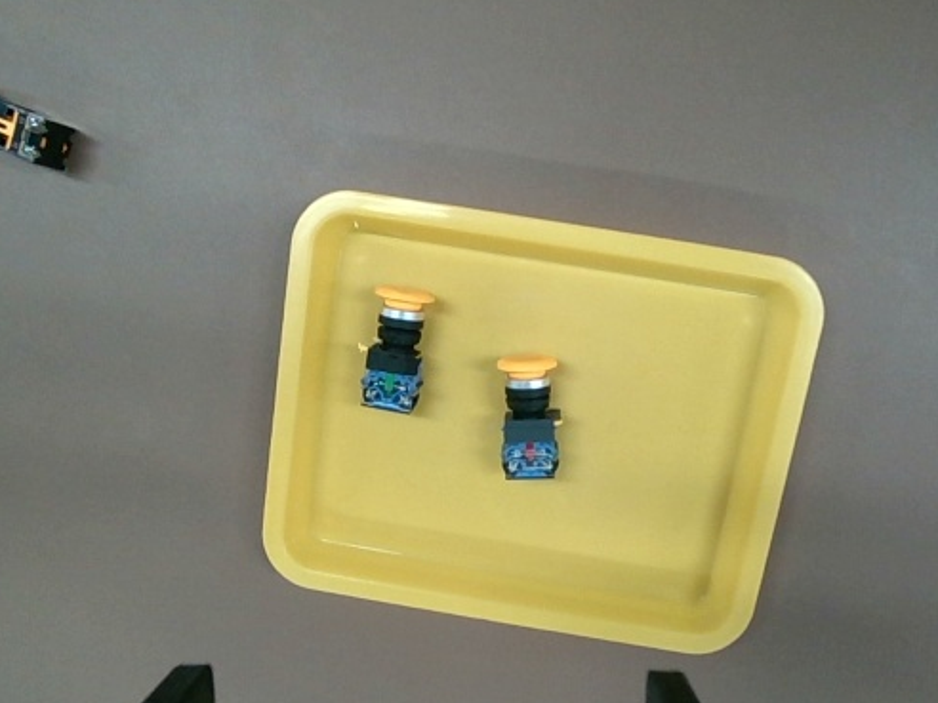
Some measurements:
| true width of the shallow yellow plastic tray seen at 683,341 | 332mm |
